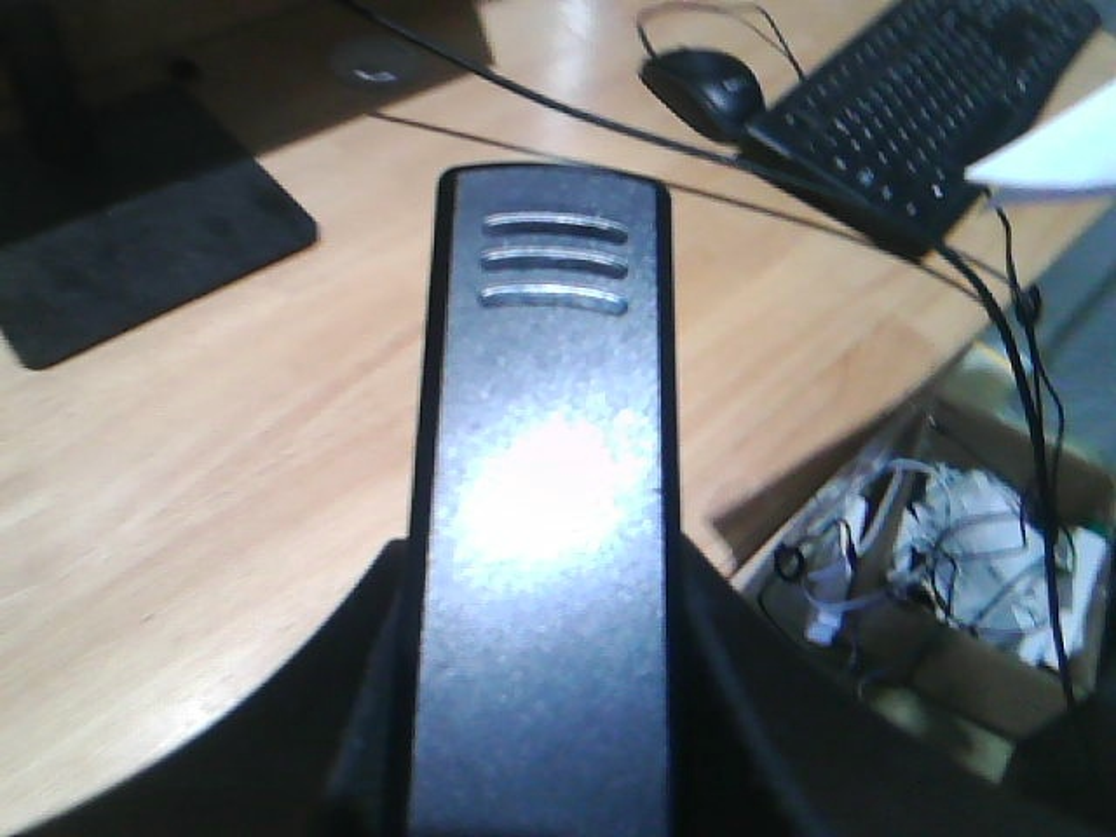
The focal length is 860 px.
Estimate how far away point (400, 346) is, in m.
0.463
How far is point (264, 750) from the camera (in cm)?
6.7
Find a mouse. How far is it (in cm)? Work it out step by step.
Pixel: (707, 86)
Endpoints: (680, 116), (731, 56)
Apparent span = √((731 − 680)² + (116 − 56)²) = 79 px
Actual span ≈ 5.8 cm
Distance = focal length × actual span / apparent span = 860 × 5.8 / 79 = 63.1 cm
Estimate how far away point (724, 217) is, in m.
0.568
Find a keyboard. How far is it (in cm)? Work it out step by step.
Pixel: (944, 79)
Endpoints: (857, 35), (1001, 144)
Apparent span = √((1001 − 857)² + (144 − 35)²) = 181 px
Actual span ≈ 13.3 cm
Distance = focal length × actual span / apparent span = 860 × 13.3 / 181 = 63.2 cm
